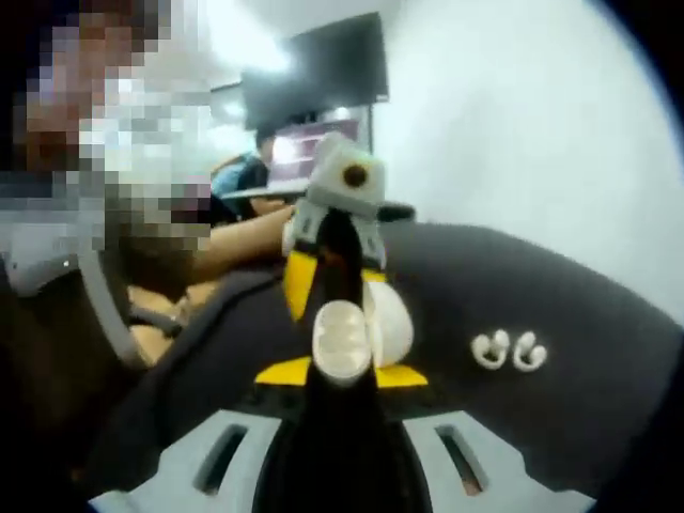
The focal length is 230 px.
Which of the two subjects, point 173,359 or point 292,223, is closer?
point 173,359

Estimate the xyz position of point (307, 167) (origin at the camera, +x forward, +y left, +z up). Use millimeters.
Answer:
(755, 128, 323)

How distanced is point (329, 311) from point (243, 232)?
0.778 feet

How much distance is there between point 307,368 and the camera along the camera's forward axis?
96 mm

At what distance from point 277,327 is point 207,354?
0.06 metres

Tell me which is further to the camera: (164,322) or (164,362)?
(164,322)

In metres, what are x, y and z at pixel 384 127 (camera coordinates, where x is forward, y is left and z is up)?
(1.668, -0.348, 1.101)

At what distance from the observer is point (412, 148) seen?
122.5 centimetres

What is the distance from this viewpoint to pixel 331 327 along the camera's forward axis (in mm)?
112

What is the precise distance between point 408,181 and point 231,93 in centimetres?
255.8

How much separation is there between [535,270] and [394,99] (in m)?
1.58

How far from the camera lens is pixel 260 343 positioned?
0.486ft

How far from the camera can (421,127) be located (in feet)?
3.44

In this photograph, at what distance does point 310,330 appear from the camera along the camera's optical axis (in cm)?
16.7

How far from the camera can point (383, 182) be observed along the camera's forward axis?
21.1 centimetres

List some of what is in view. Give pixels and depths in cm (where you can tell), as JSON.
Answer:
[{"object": "open white case", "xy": [358, 330], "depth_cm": 11.0}, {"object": "black table", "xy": [599, 321]}]

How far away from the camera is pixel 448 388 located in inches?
4.10

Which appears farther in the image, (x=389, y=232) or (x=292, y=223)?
(x=389, y=232)
